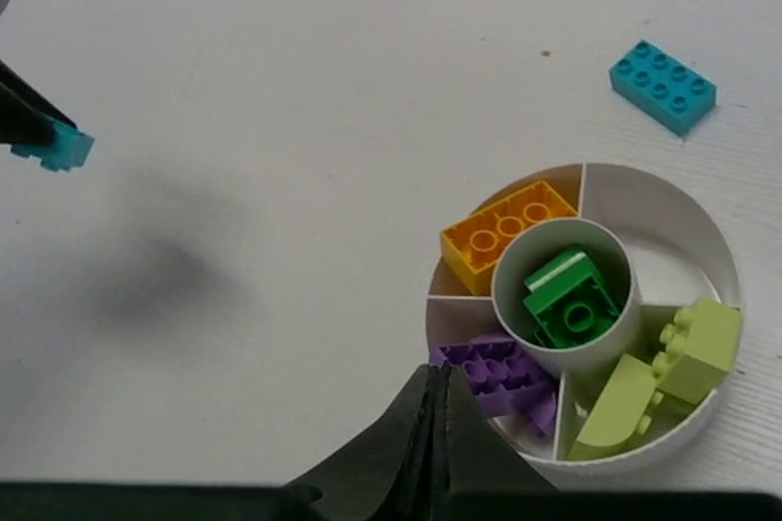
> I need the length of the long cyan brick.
0.067 meters
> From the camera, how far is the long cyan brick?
0.392 meters
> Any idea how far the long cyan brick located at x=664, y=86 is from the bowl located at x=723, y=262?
0.155 meters
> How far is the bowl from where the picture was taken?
0.292 meters
